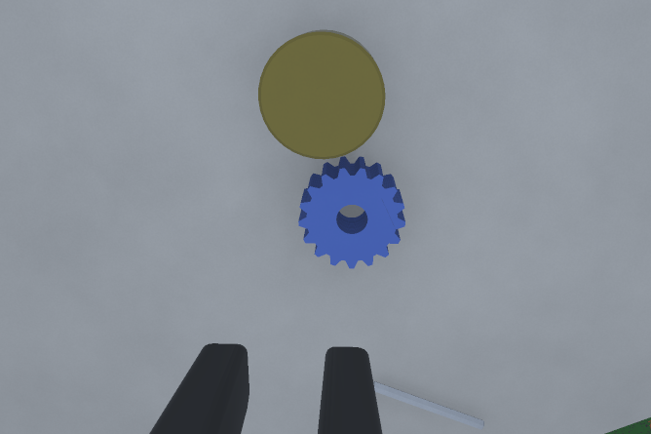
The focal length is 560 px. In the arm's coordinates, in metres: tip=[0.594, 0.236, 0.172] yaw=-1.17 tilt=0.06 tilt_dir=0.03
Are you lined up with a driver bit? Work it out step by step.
Driver bit: at (428, 406)
Spot straight below the gripper: (324, 158)
Error right in the image ≈ 0.051 m
Error up in the image ≈ -0.130 m
Image right, in the arm's axes = (cos(yaw), sin(yaw)) = (cos(-1.17), sin(-1.17)) = (0.390, -0.921)
Image up, in the arm's axes = (-sin(yaw), cos(yaw)) = (0.921, 0.390)
Move = error right × image right + error up × image up = 0.051 × (0.390, -0.921) + (-0.130) × (0.921, 0.390) = (-0.100, -0.098) m
Goal = tip + move = (0.594, 0.236) + (-0.100, -0.098) = (0.494, 0.138) m
Distance to move = √((-0.100)² + (-0.098)²) = 0.140 m
Lined up (within 0.02 m)? 0.140 ≥ 0.02, so no
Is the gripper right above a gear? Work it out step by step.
Gear: at (352, 230)
Spot straight below the gripper: (324, 158)
Error right in the image ≈ 0.012 m
Error up in the image ≈ -0.034 m
Image right, in the arm's axes = (cos(yaw), sin(yaw)) = (cos(-1.17), sin(-1.17)) = (0.390, -0.921)
Image up, in the arm's axes = (-sin(yaw), cos(yaw)) = (0.921, 0.390)
Move = error right × image right + error up × image up = 0.012 × (0.390, -0.921) + (-0.034) × (0.921, 0.390) = (-0.027, -0.024) m
Goal = tip + move = (0.594, 0.236) + (-0.027, -0.024) = (0.567, 0.212) m
Distance to move = √((-0.027)² + (-0.024)²) = 0.036 m
Lined up (within 0.02 m)? 0.036 ≥ 0.02, so no
